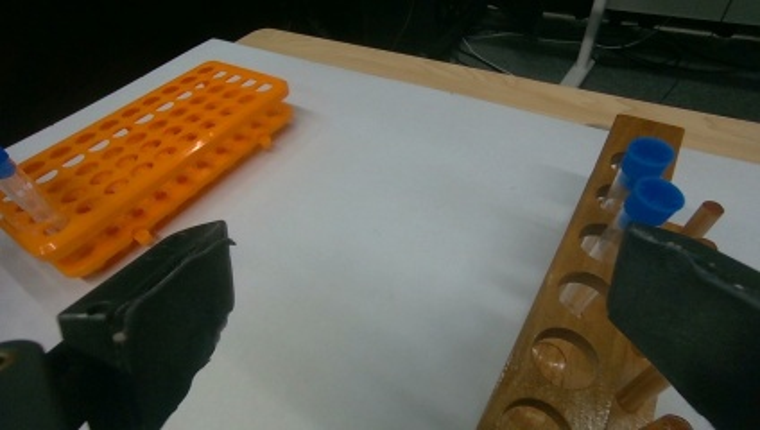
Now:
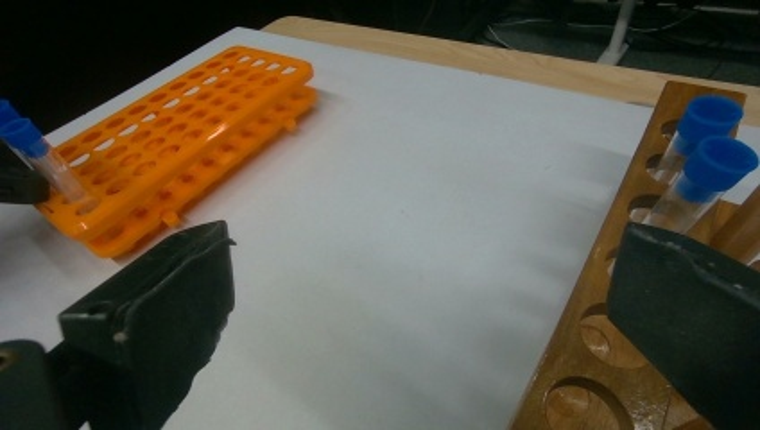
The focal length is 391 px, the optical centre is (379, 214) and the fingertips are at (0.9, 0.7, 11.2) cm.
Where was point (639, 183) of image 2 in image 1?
[589, 212]
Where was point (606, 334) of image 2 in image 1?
[563, 350]
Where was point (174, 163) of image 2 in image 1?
[148, 180]
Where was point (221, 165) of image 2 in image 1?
[195, 182]
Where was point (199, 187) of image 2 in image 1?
[173, 204]
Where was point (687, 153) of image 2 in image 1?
[628, 188]
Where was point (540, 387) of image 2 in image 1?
[495, 408]
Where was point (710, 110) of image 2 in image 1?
[647, 152]
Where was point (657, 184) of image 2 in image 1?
[605, 213]
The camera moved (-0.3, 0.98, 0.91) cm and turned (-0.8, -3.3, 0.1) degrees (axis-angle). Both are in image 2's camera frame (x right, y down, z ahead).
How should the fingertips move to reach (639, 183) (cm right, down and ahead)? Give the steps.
Same point in image 1: (589, 212)
Lens distortion: small
Without the rotation = (589, 212) rotated by (0.8, 3.3, -0.1) degrees = (619, 206)
Parallax in y = 206 - 183 = 23 px
Pixels from centre = 206 - 214 = -8 px
Depth = (focal length * move down - pixels from centre * move ahead) / parallax = (391 * 0.98 - (-8) * 0.91) / 23 = (383.18 - (-7.28)) / 23 = 390.46 / 23 = 17.0 cm
Right of the camera = (x - centre x) * depth / focal length = (639 - 379) * 17.0 / 391 = 11.3 cm
Down from the camera = (y - centre y) * depth / focal length = (183 - 214) * 17.0 / 391 = -1.3 cm
Offset = (right, down, depth) - fingertips = (11.3, -1.3, 17.0) - (0.9, 0.7, 11.2) = (10.4, -2.0, 5.8) cm
Between the fingers? no
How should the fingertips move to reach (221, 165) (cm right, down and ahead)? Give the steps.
Same point in image 1: (195, 182)
Lens distortion: small
Without the rotation = (195, 182) rotated by (0.8, 3.3, -0.1) degrees = (222, 178)
Parallax in y = 178 - 165 = 13 px
Pixels from centre = 178 - 214 = -36 px
Depth = (focal length * move down - pixels from centre * move ahead) / parallax = (391 * 0.98 - (-36) * 0.91) / 13 = (383.18 - (-32.76)) / 13 = 415.94 / 13 = 32.0 cm
Right of the camera = (x - centre x) * depth / focal length = (221 - 379) * 32.0 / 391 = -12.9 cm
Down from the camera = (y - centre y) * depth / focal length = (165 - 214) * 32.0 / 391 = -4.0 cm
Offset = (right, down, depth) - fingertips = (-12.9, -4.0, 32.0) - (0.9, 0.7, 11.2) = (-13.8, -4.7, 20.8) cm
Between the fingers? no
